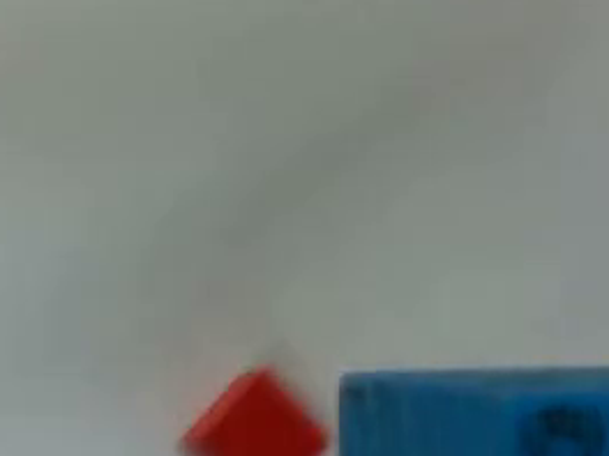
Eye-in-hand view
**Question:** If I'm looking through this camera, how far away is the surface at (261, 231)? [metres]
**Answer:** Roughly 0.430 m.

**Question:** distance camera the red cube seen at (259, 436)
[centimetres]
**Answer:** Roughly 39.1 cm.

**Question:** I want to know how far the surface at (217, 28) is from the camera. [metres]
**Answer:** The depth is 0.437 m.

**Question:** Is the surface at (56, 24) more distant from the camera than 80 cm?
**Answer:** no

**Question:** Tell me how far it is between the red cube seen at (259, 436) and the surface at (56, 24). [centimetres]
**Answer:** I get 13.8 cm.

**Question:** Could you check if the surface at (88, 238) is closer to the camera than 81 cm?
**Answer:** yes

